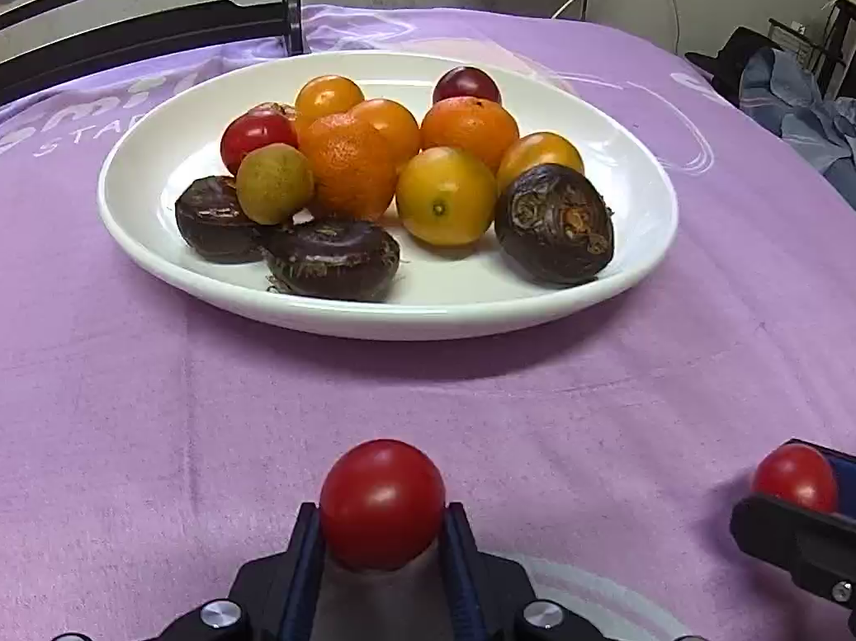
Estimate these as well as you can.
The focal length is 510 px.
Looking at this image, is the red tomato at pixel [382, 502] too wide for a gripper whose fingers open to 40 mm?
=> Nope.
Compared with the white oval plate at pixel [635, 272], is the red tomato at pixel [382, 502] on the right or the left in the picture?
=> Left.
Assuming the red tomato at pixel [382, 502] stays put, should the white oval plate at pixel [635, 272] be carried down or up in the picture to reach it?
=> Down.
